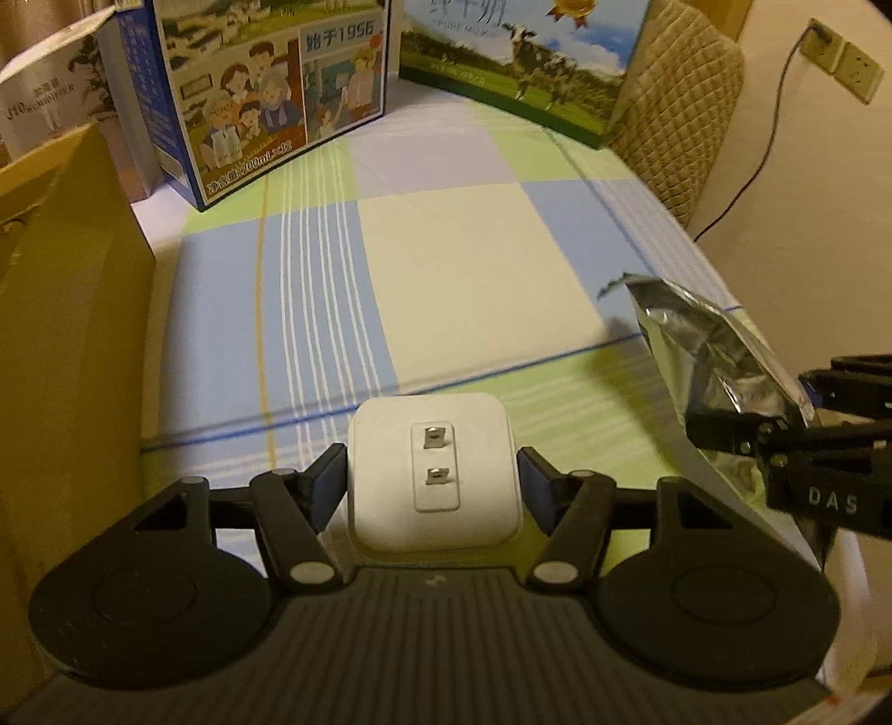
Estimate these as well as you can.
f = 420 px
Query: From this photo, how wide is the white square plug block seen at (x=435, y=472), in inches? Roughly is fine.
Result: 2 in or so.
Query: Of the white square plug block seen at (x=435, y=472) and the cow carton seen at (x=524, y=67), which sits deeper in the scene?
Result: Probably the cow carton.
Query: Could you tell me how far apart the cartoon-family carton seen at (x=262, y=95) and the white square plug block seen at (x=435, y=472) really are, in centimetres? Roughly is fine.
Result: Roughly 31 cm.
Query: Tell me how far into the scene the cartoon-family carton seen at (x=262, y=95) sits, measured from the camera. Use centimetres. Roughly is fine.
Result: The depth is 27 cm.
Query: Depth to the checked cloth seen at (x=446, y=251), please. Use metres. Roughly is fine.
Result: That's 0.29 m.
